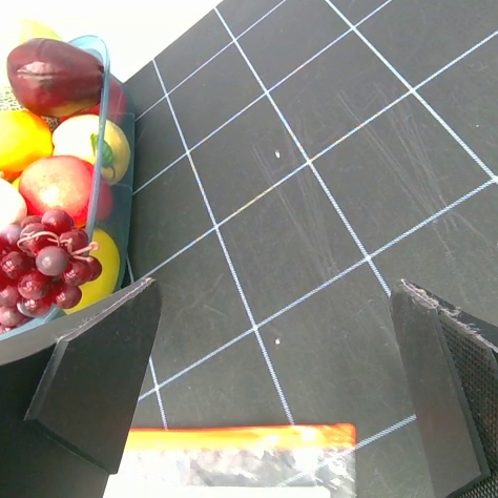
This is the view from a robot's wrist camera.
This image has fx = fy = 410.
How far ahead of your fingertips is the lemon seen at column 103, row 287, counting only the way the gripper faces? No need to be exact.
It's 13 cm.
